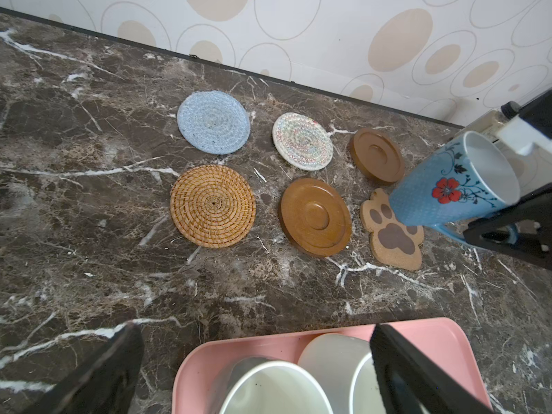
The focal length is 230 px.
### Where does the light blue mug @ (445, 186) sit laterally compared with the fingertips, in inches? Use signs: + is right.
+8.0

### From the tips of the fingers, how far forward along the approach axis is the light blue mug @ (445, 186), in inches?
6.6

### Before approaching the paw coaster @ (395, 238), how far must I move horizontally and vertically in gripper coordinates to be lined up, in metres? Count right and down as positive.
[+0.216, +0.114]

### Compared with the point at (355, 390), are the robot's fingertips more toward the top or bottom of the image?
top

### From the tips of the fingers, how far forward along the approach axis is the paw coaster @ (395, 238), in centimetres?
23.6

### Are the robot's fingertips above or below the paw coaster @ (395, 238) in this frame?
below

